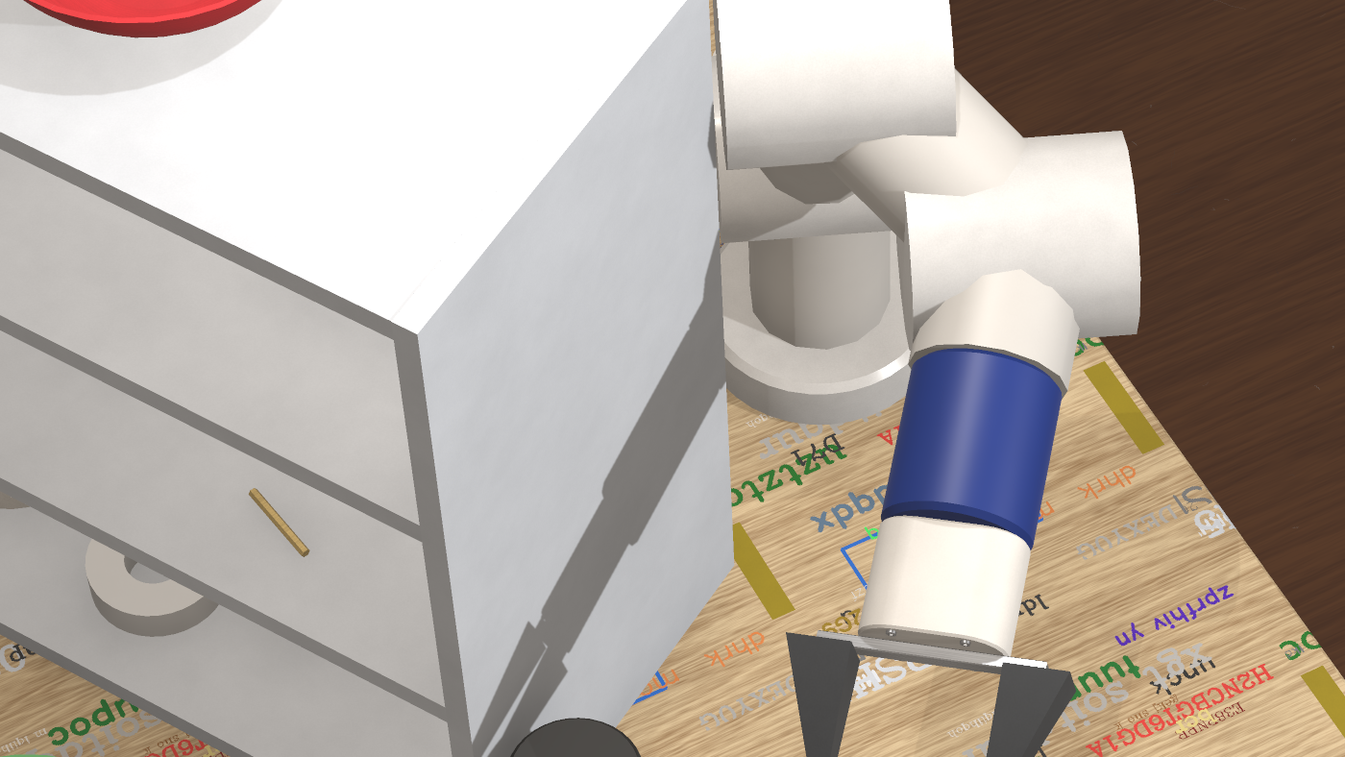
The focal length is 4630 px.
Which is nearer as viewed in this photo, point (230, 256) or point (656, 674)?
point (230, 256)

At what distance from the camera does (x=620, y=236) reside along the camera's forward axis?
2.066 m

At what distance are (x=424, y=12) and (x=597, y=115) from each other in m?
0.096

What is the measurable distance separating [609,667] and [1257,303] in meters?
1.337

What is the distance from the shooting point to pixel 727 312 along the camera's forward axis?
2449 millimetres

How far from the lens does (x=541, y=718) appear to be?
2237 mm

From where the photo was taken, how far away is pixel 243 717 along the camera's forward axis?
2.335 meters

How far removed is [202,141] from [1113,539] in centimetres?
62.6

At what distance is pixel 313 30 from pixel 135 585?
44.7 cm

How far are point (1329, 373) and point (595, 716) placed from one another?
130.6 cm

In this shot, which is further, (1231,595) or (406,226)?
(1231,595)

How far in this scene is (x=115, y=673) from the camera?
7.721 ft

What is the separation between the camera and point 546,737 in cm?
219.2

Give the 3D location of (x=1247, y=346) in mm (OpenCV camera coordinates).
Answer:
(435, -24, 3502)

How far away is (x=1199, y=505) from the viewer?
94.76 inches

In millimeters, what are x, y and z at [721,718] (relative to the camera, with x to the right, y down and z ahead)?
(25, 172, 2340)

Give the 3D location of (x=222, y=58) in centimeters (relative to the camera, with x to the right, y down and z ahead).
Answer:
(-19.5, -13.9, 200.9)

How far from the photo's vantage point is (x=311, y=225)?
1951 millimetres

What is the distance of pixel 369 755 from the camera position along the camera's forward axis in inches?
91.28

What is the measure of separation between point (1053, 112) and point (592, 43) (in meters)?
1.674
